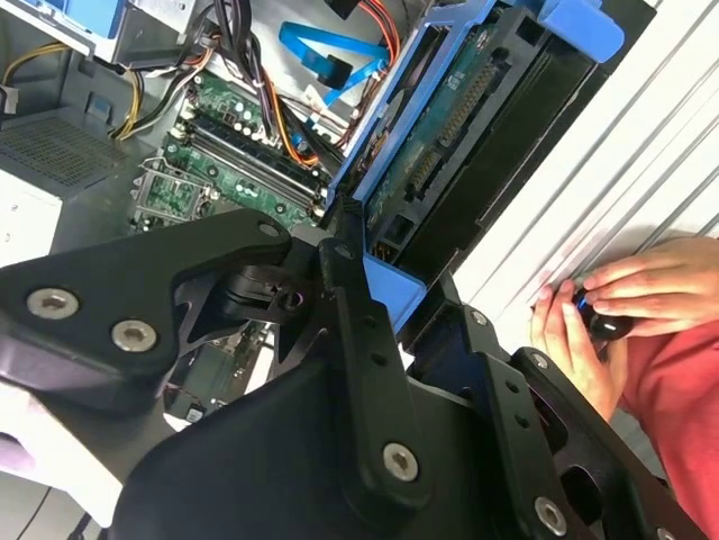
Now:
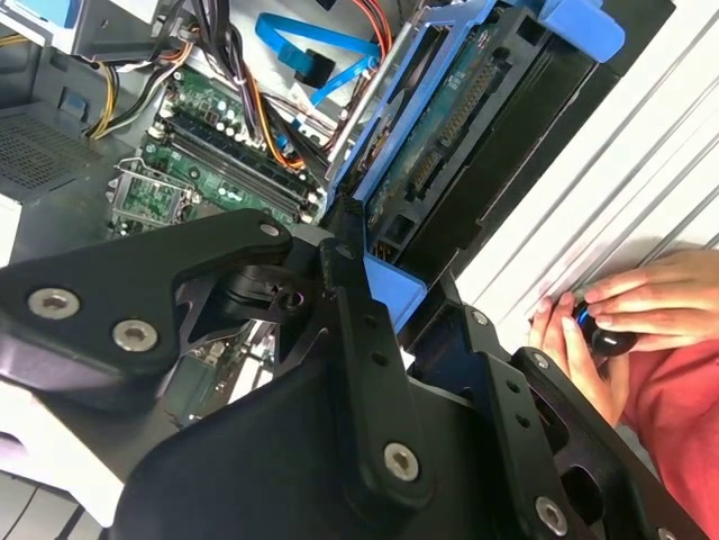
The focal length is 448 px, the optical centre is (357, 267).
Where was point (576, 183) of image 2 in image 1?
[574, 176]
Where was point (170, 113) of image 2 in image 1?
[191, 114]
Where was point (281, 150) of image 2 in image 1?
[295, 147]
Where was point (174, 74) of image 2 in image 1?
[195, 78]
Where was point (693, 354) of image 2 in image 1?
[692, 340]
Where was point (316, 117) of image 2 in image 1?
[328, 116]
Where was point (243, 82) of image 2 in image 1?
[261, 85]
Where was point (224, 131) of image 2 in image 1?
[241, 130]
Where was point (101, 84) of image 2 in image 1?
[126, 89]
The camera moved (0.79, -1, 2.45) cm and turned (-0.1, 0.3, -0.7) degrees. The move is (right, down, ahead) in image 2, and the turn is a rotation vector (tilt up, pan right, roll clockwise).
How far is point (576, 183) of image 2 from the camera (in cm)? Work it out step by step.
Same point in image 1: (574, 176)
Lens distortion: small
Without the rotation = (574, 176) rotated by (0.1, -0.3, 0.7) degrees = (572, 178)
Disparity in y = 178 − 183 = -5 px, too small to triangulate
Depth by eye ≈ 42.0 cm
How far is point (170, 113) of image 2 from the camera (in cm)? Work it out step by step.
Same point in image 1: (191, 114)
Lens distortion: small
Without the rotation = (191, 114) rotated by (0.1, -0.3, 0.7) degrees = (190, 111)
Disparity in x = 190 − 170 = 20 px
Pixels from centre = 190 − 357 = -167 px
Depth = (focal length × move right − pixels from centre × move ahead) / disparity = (448 × 0.79 − (-167) × 2.45) / 20 = (353.92 − (-409.15)) / 20 = 763.07 / 20 = 38.2 cm
